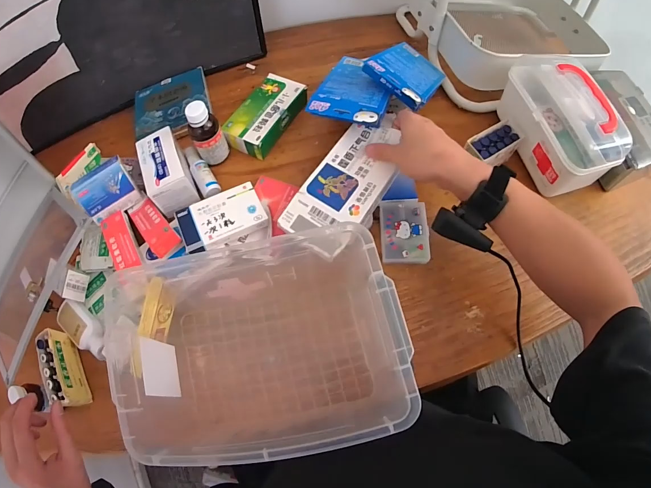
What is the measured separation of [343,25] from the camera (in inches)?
25.44

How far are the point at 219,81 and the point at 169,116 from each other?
13.3 centimetres

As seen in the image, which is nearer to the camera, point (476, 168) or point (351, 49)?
point (476, 168)

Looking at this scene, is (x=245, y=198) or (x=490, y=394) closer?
(x=245, y=198)

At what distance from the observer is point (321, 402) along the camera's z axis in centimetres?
39.9

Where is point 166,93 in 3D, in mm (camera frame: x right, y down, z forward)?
(-295, -264, 544)

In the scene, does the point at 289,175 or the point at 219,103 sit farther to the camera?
the point at 219,103

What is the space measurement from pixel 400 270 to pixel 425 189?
0.439 ft

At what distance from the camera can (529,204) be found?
0.310 metres

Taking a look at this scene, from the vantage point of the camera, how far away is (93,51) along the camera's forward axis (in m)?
0.443

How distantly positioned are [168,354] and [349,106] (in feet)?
1.269

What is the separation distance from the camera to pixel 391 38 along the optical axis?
2.124ft

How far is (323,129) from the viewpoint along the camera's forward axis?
552 mm

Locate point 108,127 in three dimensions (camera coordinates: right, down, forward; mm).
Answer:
(-441, -218, 574)

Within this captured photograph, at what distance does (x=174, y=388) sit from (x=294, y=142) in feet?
1.313

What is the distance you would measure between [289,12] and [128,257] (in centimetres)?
57.2

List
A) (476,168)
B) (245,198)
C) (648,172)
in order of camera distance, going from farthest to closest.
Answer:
(648,172)
(245,198)
(476,168)

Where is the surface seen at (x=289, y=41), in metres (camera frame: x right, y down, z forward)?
(-0.079, -0.415, 0.629)

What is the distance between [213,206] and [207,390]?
0.245m

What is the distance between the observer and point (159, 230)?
0.423 meters

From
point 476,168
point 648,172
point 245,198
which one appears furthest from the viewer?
point 648,172

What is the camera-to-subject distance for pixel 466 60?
20.38 inches

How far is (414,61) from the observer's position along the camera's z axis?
51.4 cm
